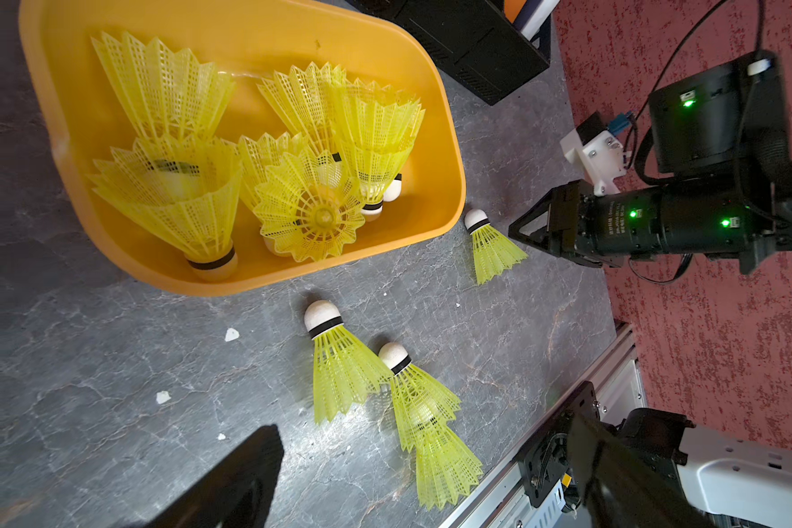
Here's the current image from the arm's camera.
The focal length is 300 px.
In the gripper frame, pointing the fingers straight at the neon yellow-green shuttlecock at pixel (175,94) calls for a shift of 140 mm left and 92 mm up.
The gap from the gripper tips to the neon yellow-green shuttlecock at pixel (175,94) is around 211 mm.
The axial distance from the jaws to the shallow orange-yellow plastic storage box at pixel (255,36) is 188 mm.
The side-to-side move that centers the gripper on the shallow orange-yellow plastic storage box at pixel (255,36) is 116 mm left.
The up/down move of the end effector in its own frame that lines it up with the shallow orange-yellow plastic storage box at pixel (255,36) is 126 mm up.
